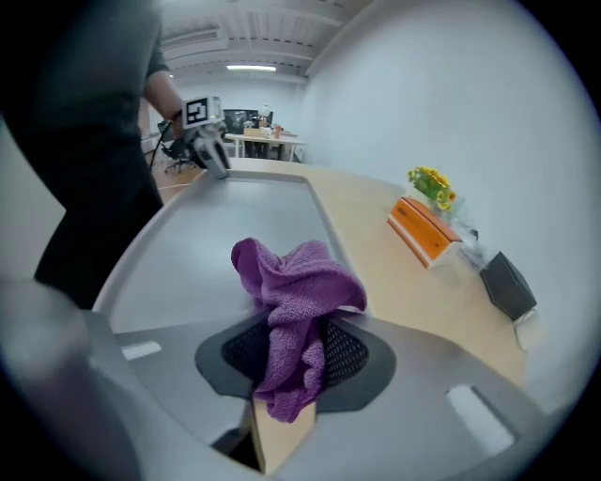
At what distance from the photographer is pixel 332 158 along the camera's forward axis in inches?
64.39

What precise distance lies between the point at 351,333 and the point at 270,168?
50.8cm

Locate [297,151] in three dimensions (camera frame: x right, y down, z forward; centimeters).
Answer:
(-6.8, -239.0, 355.5)

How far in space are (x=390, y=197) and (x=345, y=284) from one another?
539 mm

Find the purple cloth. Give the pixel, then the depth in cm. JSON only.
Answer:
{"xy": [296, 283], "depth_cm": 8.7}

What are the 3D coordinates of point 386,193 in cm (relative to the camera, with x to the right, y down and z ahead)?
(35.9, -18.6, 51.7)

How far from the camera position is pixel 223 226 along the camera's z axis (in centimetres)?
18.9

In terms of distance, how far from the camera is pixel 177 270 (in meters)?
0.124

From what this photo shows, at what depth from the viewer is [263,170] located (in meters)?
0.431

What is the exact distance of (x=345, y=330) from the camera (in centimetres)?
6.7

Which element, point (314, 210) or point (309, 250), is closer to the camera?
point (309, 250)

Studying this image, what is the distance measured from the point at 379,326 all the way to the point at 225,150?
0.442 meters

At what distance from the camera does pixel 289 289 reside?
86 mm

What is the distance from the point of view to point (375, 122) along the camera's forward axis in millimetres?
878

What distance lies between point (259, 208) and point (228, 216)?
2.17 inches

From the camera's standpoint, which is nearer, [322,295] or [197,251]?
[322,295]

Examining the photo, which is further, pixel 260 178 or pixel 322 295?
pixel 260 178

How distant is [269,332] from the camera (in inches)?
3.29
